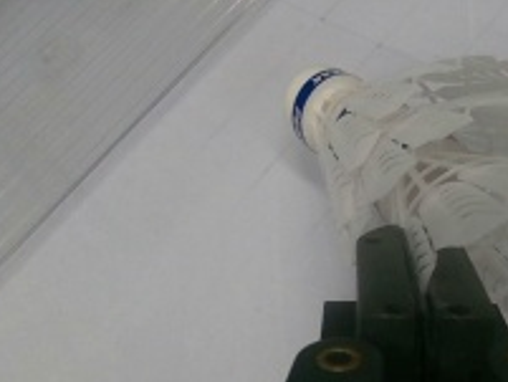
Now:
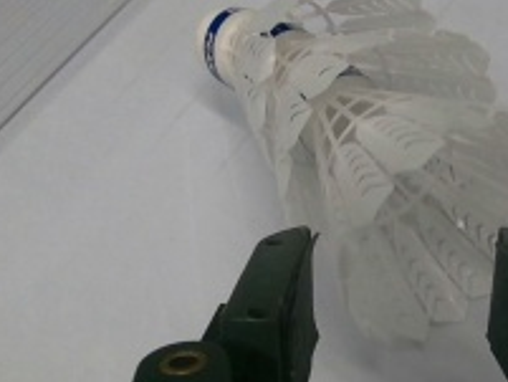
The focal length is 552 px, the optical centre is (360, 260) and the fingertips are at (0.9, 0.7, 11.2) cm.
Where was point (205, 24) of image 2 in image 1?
[300, 79]
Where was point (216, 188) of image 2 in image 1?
[299, 258]
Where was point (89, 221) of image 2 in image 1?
[172, 279]
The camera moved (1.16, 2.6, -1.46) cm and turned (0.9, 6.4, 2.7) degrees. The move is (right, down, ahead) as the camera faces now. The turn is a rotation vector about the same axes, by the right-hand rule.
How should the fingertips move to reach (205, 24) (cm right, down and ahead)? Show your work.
In image 1: (300, 79)
Lens distortion: small
Without the rotation = (300, 79) rotated by (-0.9, -6.4, -2.7) degrees = (229, 90)
Disparity in y = 90 - 24 = 66 px
Pixels from centre = 90 - 260 = -170 px
Depth = (focal length * move down - pixels from centre * move ahead) / disparity = (552 * 2.6 - (-170) * (-1.46)) / 66 = (1435.2 - 248.2) / 66 = 1187 / 66 = 18.0 cm
Right of the camera = (x - centre x) * depth / focal length = (205 - 360) * 18.0 / 552 = -5.1 cm
Down from the camera = (y - centre y) * depth / focal length = (24 - 260) * 18.0 / 552 = -7.7 cm
From the fingertips = (right, down, depth) - fingertips = (-5.1, -7.7, 18.0) - (0.9, 0.7, 11.2) = (-6.0, -8.4, 6.8) cm
Between the fingers? no
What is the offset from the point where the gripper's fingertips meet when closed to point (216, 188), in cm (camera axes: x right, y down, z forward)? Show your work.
In image 1: (299, 258)
Lens distortion: small
Without the rotation = (299, 258) rotated by (-0.9, -6.4, -2.7) degrees = (236, 271)
Disparity in y = 271 - 188 = 83 px
Pixels from centre = 271 - 260 = 11 px
Depth = (focal length * move down - pixels from centre * move ahead) / disparity = (552 * 2.6 - 11 * (-1.46)) / 83 = (1435.2 - (-16.06)) / 83 = 1451.26 / 83 = 17.5 cm
Right of the camera = (x - centre x) * depth / focal length = (216 - 360) * 17.5 / 552 = -4.6 cm
Down from the camera = (y - centre y) * depth / focal length = (188 - 260) * 17.5 / 552 = -2.3 cm
From the fingertips = (right, down, depth) - fingertips = (-4.6, -2.3, 17.5) - (0.9, 0.7, 11.2) = (-5.5, -3.0, 6.3) cm
Between the fingers? no
